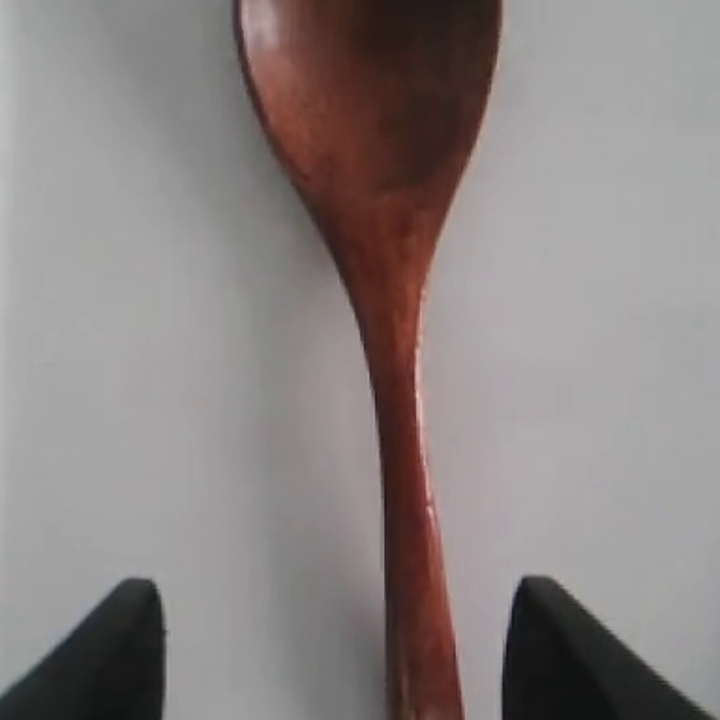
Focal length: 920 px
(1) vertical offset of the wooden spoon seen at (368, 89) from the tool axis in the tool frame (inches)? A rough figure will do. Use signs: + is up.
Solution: 3
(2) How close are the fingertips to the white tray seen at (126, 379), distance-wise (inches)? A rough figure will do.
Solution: 3
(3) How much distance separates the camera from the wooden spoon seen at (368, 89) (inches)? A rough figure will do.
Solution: 6
